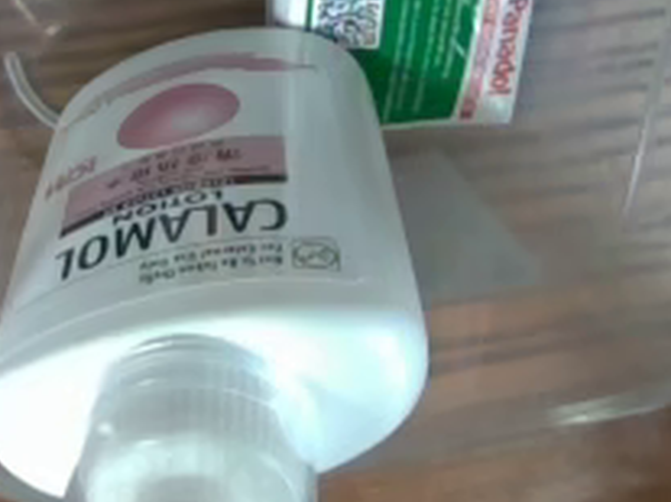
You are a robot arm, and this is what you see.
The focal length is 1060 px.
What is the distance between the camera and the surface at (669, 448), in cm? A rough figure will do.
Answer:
Roughly 34 centimetres
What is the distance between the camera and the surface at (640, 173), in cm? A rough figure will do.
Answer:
Roughly 29 centimetres
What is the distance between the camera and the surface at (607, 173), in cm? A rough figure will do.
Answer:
Roughly 28 centimetres
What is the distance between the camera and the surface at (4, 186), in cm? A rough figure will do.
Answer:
Roughly 23 centimetres
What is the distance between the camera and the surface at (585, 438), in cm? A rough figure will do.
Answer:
Roughly 33 centimetres
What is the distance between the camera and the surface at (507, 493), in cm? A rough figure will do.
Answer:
Roughly 33 centimetres
